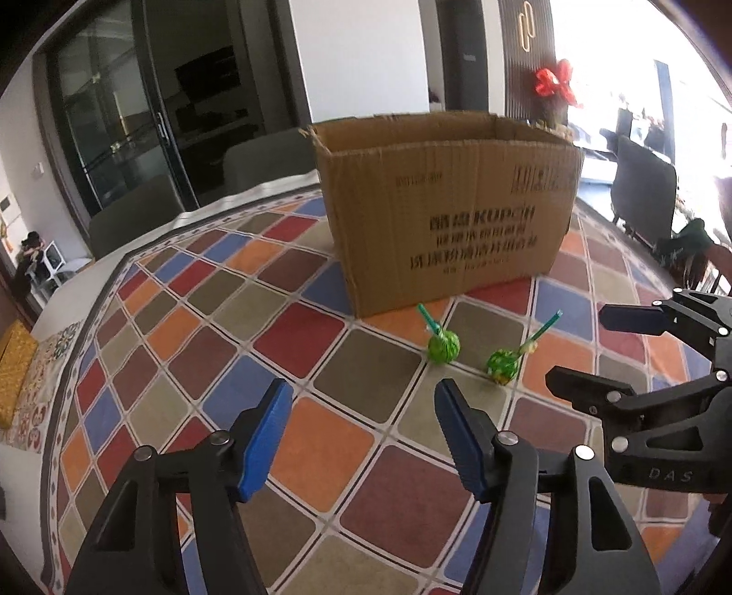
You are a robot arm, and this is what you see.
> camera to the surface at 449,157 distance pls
0.156 m
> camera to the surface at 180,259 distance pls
0.399 m
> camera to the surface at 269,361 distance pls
0.236 m
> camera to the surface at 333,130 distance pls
0.248 m
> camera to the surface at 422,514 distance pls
0.139 m
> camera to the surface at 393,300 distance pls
0.245 m
